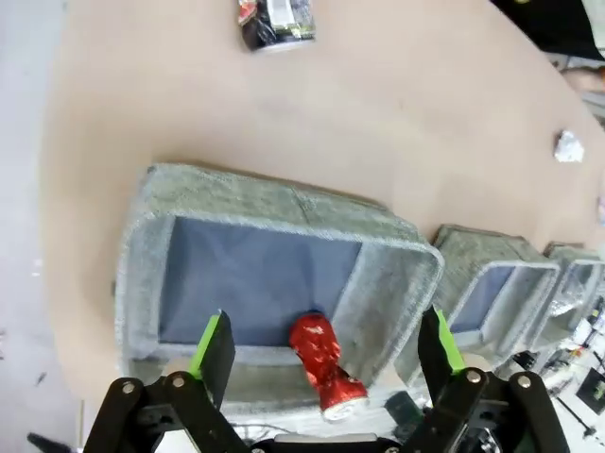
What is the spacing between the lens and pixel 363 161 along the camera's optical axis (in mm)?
336

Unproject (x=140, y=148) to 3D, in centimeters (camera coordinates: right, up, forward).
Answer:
(-13.5, 6.8, 25.4)

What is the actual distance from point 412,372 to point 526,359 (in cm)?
173.8

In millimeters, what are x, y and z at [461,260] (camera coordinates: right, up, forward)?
(185, -33, 377)

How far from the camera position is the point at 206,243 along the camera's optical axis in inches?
12.09

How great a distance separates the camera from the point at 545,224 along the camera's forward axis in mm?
534

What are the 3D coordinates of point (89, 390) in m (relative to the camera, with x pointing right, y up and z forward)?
(-0.270, -0.199, 0.338)

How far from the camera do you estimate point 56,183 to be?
9.26 inches

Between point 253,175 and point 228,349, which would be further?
point 253,175

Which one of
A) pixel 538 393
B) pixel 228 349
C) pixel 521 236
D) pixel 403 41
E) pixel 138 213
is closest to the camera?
pixel 538 393

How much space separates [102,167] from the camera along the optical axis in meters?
0.247

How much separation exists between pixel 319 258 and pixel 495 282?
0.364 m

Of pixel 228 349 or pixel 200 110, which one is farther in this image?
pixel 200 110

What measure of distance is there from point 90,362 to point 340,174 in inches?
13.87

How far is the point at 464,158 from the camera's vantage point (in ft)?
1.261

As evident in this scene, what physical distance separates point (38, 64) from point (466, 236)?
1.616 feet

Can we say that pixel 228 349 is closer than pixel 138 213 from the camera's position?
Yes

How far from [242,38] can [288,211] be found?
5.78 inches

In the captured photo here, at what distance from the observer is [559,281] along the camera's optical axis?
53.5 centimetres

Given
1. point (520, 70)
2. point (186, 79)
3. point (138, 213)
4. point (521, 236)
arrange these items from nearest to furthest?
point (138, 213), point (186, 79), point (520, 70), point (521, 236)

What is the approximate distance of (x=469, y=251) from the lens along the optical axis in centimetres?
37.8

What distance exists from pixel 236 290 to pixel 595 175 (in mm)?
768

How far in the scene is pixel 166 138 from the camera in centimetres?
25.9
